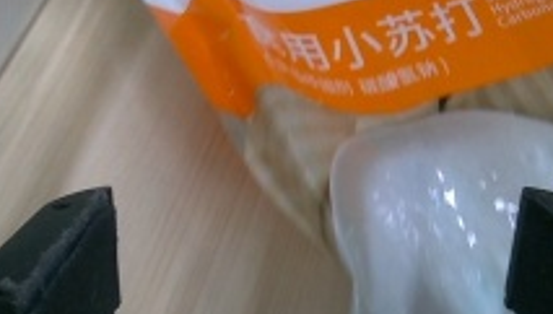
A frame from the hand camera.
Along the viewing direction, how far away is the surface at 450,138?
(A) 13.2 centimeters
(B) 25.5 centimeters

(A) 13.2 centimeters

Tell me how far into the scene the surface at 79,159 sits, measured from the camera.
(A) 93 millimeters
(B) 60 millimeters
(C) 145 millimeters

(C) 145 millimeters

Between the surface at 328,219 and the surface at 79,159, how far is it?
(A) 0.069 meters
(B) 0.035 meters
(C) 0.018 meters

(A) 0.069 meters

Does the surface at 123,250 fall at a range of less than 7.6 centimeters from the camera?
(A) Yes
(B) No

(B) No

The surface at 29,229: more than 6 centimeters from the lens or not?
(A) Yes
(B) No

(A) Yes

